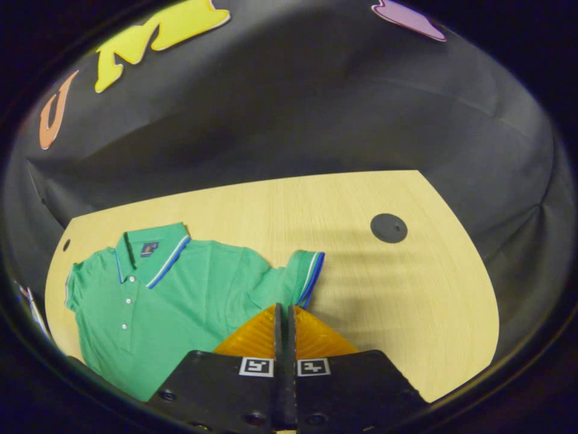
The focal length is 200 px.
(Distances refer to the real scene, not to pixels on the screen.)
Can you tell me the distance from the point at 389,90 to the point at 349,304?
35.4 centimetres

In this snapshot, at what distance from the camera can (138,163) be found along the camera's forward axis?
12.54 inches

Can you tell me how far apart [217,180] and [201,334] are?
32.4 cm

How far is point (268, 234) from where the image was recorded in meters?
0.264

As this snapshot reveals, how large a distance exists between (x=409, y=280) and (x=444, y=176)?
1.002 ft

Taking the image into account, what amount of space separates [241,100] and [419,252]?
0.363 meters

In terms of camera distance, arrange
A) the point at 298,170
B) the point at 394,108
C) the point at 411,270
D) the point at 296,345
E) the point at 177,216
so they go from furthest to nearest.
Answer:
the point at 298,170, the point at 177,216, the point at 394,108, the point at 411,270, the point at 296,345

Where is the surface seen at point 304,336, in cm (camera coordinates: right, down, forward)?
(0.9, 7.6, 9.0)

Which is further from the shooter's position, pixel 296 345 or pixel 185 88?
pixel 185 88

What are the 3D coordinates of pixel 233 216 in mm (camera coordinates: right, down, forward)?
(-87, -2, 298)

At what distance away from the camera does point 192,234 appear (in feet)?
0.914

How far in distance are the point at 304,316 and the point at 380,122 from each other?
33.8cm

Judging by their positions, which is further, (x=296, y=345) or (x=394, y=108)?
(x=394, y=108)

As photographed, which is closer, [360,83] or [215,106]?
[360,83]

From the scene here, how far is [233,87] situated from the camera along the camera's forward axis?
0.744 ft

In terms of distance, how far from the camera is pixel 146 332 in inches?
5.71

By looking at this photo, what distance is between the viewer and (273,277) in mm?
212

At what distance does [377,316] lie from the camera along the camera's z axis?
16.2 cm

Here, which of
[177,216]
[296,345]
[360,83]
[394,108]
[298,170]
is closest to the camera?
[296,345]

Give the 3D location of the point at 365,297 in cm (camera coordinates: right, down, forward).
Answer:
(8.3, 9.8, 18.1)

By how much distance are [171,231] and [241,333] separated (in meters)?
0.253

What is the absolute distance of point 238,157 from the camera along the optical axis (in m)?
0.339

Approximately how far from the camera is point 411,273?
0.191 meters
